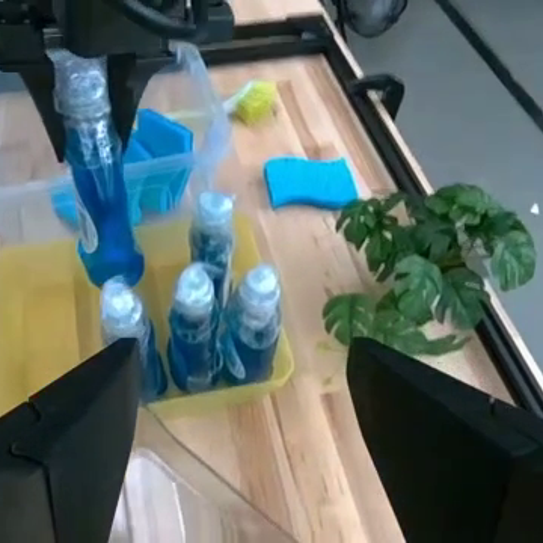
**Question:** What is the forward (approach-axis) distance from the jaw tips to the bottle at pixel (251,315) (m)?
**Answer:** 0.229 metres more.

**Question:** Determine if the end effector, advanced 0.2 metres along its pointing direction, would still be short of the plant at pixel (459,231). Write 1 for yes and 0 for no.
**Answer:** 1

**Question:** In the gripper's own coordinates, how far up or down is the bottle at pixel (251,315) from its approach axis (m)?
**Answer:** You'd move 0.101 metres down.

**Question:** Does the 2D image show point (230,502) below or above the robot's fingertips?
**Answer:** Point (230,502) appears below the robot's fingertips in the 2D image.

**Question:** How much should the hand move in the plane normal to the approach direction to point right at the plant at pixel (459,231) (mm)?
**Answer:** You'd move 219 millimetres right and 65 millimetres down.

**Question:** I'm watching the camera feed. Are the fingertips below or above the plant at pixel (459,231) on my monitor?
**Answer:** In the 2D image, the fingertips are below the plant at pixel (459,231).

